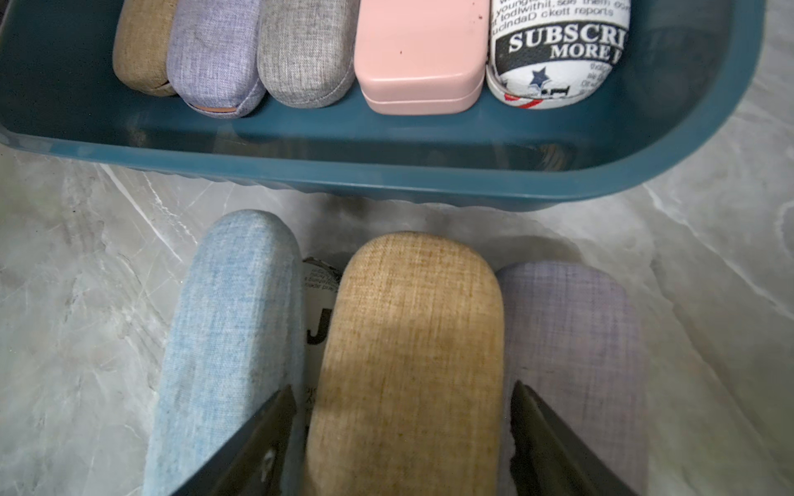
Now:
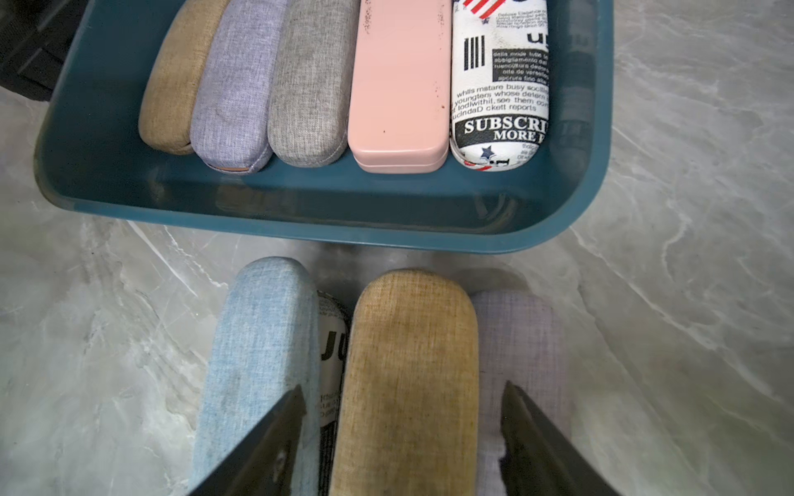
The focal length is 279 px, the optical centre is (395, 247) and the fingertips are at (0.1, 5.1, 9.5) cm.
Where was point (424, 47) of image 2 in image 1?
out of view
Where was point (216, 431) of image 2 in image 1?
[167, 434]
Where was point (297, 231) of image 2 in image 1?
[279, 170]
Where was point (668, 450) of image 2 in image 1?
[771, 482]
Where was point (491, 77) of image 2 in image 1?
out of view
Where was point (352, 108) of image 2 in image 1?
[360, 25]
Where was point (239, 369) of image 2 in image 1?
[195, 356]
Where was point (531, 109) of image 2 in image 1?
[606, 14]
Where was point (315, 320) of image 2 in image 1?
[297, 295]
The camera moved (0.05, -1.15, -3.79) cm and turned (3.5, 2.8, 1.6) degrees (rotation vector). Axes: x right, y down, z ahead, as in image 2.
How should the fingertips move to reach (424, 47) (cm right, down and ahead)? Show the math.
Same point in image 1: out of view, so can't triangulate
Depth ≈ 19.3 cm
Right of the camera ≈ 2.0 cm
Down from the camera ≈ -12.9 cm
Offset = (right, down, depth) - fingertips = (2.0, -12.9, 19.3) - (0.1, 5.1, 9.5) = (1.9, -18.0, 9.8) cm
If I closed now, would that point be between the fingertips? no
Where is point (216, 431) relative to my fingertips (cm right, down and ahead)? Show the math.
Same point in image 1: (167, 434)
Lens distortion: small
Corrected for the turn = (167, 434) rotated by (-3.5, -2.8, -1.6) degrees = (138, 476)
Parallax in x = 138 - 216 = -78 px
Pixels from centre = 138 - 395 = -257 px
Depth = (focal length × move right - pixels from centre × move ahead) / parallax = (279 × 0.05 - (-257) × (-3.79)) / (-78) = (13.95 - 974.03) / (-78) = -960.08 / (-78) = 12.3 cm
Right of the camera ≈ -7.9 cm
Down from the camera ≈ 7.6 cm
Offset = (right, down, depth) - fingertips = (-7.9, 7.6, 12.3) - (0.1, 5.1, 9.5) = (-8.0, 2.5, 2.8) cm
If I closed now, would that point be between the fingertips? no
